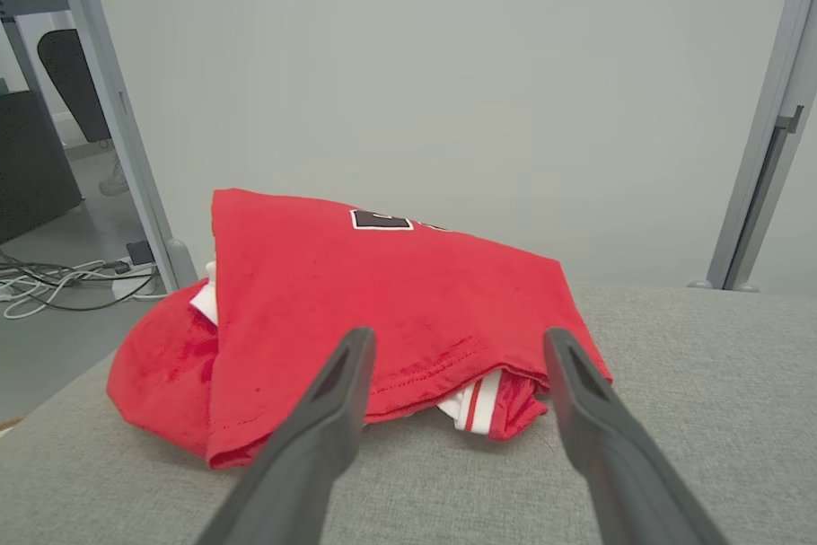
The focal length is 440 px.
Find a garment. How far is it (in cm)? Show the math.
Location: (336, 268)
Endpoints: (128, 337), (570, 295)
Size in pixels = sqrt((570 - 128)^2 + (337 - 295)^2) = 444 px
Actual size ≈ 28.2 cm
Distance from the camera = focal length * actual size / size in pixels = 440 * 28.2 / 444 = 27.9 cm
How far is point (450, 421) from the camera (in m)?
0.25
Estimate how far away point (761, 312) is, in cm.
36.8
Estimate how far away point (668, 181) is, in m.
0.63
